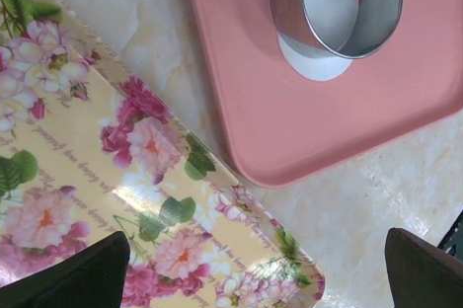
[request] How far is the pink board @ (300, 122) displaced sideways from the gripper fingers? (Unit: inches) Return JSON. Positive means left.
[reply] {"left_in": -1}
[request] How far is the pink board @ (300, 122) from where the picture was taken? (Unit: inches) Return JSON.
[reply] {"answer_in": 11}
